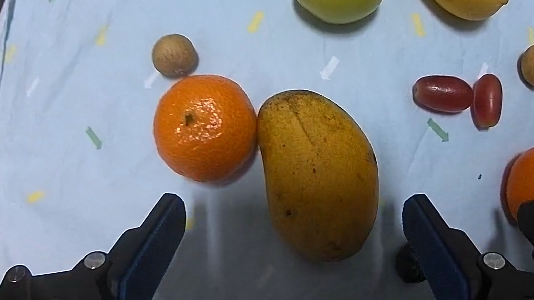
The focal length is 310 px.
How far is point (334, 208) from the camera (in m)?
0.114
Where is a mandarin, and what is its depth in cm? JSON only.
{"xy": [205, 127], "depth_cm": 11.9}
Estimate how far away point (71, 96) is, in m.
0.154
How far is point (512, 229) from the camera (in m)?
0.142
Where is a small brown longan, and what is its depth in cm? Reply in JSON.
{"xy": [175, 56], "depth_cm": 14.6}
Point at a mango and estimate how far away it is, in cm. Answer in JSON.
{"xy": [317, 180], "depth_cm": 11.6}
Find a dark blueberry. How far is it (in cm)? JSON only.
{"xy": [407, 263], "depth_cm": 12.8}
